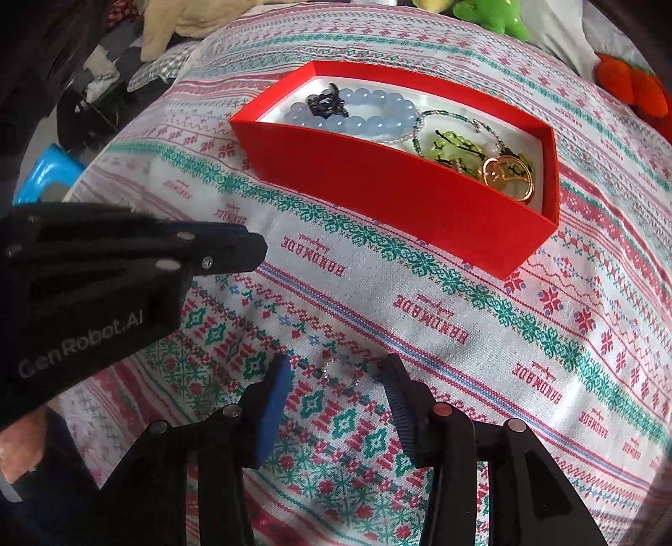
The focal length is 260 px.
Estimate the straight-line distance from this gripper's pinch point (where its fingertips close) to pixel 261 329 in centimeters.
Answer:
4.5

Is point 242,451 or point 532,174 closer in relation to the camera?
point 242,451

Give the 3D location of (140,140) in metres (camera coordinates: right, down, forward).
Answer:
(-0.239, -0.188, 0.203)

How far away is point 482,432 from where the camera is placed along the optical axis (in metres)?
0.067

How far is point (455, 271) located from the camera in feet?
0.411

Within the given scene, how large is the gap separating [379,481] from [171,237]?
127 millimetres

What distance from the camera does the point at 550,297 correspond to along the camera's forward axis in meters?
0.112

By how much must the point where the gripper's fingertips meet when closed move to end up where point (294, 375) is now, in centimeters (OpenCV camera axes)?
(-2.2, 0.2, -0.7)

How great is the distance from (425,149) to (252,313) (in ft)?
0.420

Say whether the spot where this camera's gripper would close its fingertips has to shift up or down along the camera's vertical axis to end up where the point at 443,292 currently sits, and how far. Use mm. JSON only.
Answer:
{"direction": "up", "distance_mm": 39}

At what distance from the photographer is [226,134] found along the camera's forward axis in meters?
0.179

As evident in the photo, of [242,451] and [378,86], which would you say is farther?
[378,86]

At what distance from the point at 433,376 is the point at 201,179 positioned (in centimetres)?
20.9

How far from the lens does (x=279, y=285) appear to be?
5.47 inches

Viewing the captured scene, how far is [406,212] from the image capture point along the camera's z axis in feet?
0.401

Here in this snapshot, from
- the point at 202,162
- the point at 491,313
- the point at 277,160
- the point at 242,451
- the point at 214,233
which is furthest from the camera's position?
the point at 202,162

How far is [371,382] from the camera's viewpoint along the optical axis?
11.8cm

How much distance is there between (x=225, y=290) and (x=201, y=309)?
0.019 m

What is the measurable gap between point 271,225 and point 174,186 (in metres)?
0.111

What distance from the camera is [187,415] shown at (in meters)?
0.110

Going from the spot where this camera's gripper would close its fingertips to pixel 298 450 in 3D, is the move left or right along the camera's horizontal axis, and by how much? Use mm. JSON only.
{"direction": "left", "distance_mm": 19}

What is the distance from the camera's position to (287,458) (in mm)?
102

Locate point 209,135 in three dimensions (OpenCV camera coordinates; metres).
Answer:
(-0.118, -0.147, 0.184)

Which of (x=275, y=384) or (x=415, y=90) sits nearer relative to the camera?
(x=275, y=384)

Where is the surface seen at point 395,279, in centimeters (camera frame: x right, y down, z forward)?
(2.8, -0.8, 12.6)

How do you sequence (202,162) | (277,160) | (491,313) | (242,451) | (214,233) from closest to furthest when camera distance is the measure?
(242,451) < (214,233) < (491,313) < (277,160) < (202,162)
